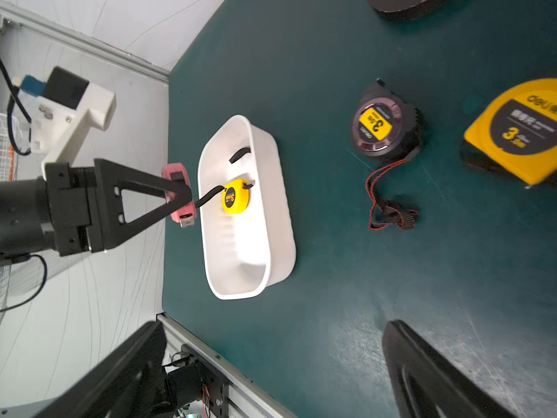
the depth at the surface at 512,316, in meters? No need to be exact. about 0.19 meters
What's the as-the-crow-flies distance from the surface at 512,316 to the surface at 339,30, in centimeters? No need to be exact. about 33 centimeters
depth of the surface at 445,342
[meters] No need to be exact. about 0.22 meters
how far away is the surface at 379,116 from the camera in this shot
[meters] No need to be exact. about 0.23 meters
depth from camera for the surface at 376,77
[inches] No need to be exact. about 11 inches
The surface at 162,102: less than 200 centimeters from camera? yes
